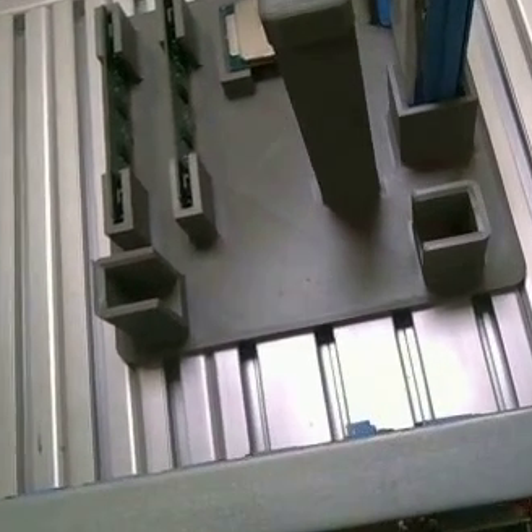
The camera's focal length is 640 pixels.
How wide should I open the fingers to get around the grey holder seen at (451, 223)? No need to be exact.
3 centimetres
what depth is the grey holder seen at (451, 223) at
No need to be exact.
30 centimetres
